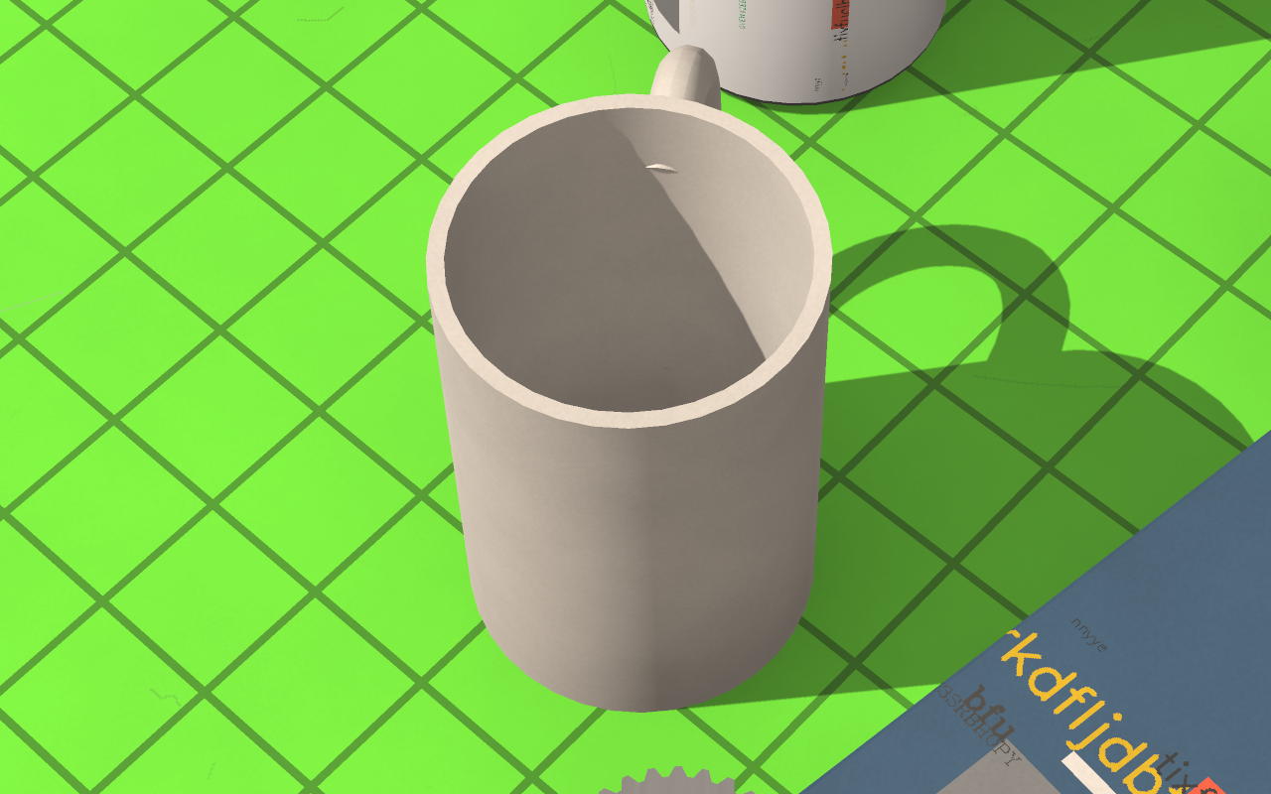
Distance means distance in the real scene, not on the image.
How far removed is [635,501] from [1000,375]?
0.130m

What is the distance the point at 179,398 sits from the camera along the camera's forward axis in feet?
1.957

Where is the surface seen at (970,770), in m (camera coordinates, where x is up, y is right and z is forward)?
(-0.057, 0.051, 0.451)

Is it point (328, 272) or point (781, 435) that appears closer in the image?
point (781, 435)

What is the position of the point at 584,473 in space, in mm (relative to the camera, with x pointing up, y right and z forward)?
(-13, -8, 484)

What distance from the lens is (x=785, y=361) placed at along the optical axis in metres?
0.476

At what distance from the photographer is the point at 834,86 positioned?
2.044 ft

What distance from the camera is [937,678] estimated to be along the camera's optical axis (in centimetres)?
56.0

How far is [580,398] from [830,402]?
52 mm

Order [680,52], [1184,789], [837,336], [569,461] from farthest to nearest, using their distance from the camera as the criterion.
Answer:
[837,336] > [680,52] > [569,461] > [1184,789]

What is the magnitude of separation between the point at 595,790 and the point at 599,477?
8.8 cm

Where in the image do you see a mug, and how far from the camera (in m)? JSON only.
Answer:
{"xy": [635, 316], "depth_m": 0.558}

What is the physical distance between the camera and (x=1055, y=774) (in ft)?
1.478

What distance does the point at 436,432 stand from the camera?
59.1 centimetres

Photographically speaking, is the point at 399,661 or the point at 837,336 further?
the point at 837,336

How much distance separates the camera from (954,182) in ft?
2.037

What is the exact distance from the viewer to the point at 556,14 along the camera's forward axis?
647 millimetres

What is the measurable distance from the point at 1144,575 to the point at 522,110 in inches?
8.46
